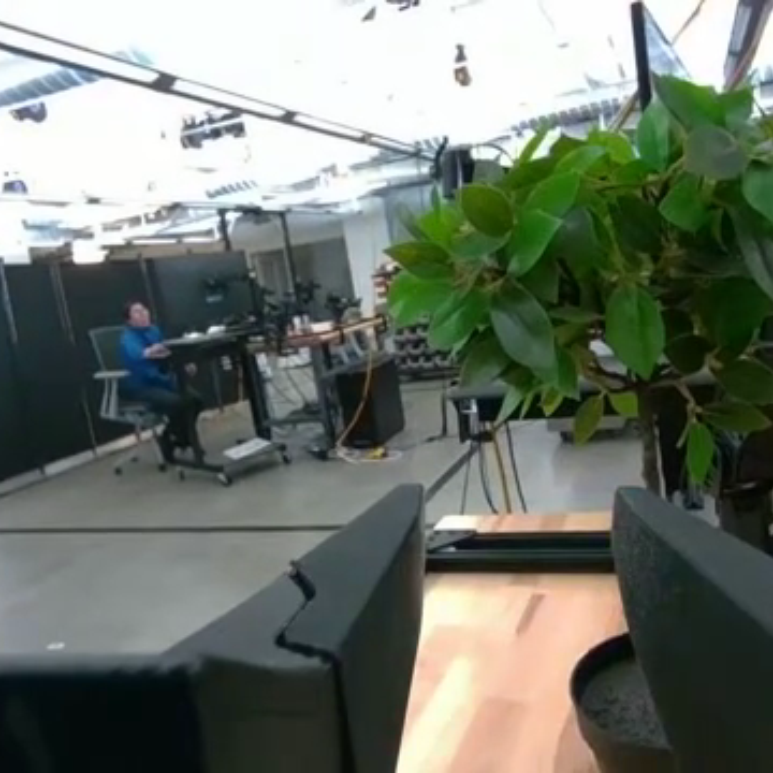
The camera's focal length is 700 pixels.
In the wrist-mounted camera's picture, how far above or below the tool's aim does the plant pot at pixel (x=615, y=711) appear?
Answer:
down: 0.292 meters
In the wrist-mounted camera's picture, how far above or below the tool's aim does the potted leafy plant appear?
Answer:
up: 0.015 meters
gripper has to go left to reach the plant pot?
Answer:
no
